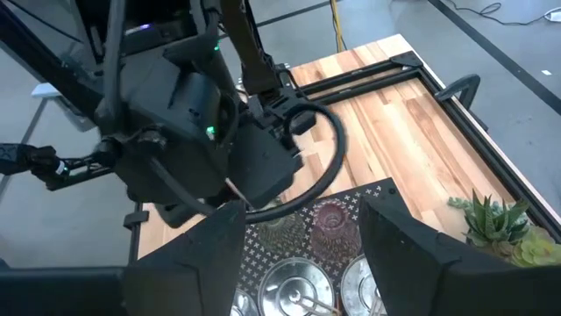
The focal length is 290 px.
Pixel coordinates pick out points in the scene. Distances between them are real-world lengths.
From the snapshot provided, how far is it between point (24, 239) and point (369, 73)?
233.3 centimetres

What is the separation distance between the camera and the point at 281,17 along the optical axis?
283.3 centimetres

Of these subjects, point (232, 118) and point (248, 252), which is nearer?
point (232, 118)

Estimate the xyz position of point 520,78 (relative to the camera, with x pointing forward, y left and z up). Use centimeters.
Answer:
(176.6, -152.7, 50.7)

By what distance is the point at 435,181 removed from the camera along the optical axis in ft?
1.789

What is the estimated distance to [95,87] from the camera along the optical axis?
57.6 cm

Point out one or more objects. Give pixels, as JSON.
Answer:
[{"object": "pink glass holder", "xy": [331, 219]}]

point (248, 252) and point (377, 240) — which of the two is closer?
point (377, 240)

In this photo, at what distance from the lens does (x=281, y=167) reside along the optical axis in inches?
8.88

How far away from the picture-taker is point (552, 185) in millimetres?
1360

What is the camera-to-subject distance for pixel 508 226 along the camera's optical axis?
1.237 ft

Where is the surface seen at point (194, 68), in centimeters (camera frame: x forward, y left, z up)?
(17.1, 5.0, 5.4)

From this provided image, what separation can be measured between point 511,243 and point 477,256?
427mm

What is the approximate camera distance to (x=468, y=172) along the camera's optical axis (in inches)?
21.23

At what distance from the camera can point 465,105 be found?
64.4 cm

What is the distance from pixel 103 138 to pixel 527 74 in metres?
2.395

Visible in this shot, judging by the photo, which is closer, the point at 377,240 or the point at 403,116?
the point at 377,240

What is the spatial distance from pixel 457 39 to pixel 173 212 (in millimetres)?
2540
